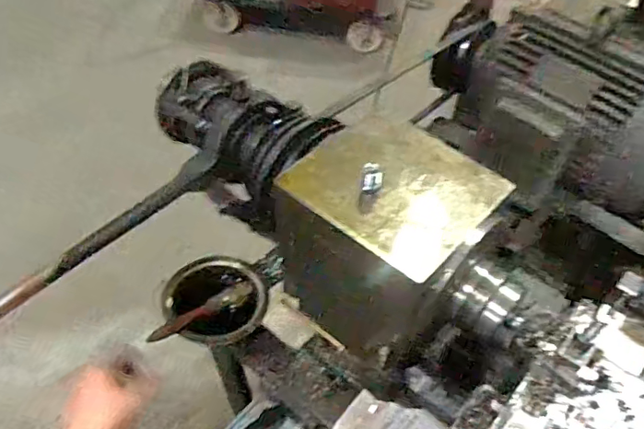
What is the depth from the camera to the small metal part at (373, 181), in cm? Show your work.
Edge pixels: (372, 163), (372, 195)
Real span across the view ≈ 2.9 cm
Span in pixels = 195 − 163 = 32 px
Focal length ≈ 540 px
Depth = focal length × real span / span in pixels = 540 × 2.9 / 32 = 48.9 cm
